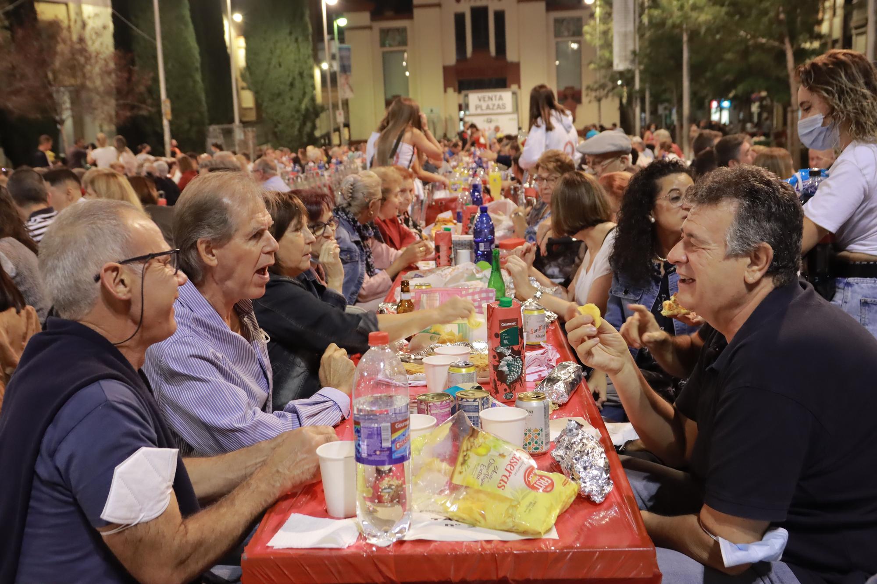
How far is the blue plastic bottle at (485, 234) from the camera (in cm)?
486.3
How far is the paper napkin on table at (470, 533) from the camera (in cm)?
155.3
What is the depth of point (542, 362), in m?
2.754
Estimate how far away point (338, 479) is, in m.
1.647
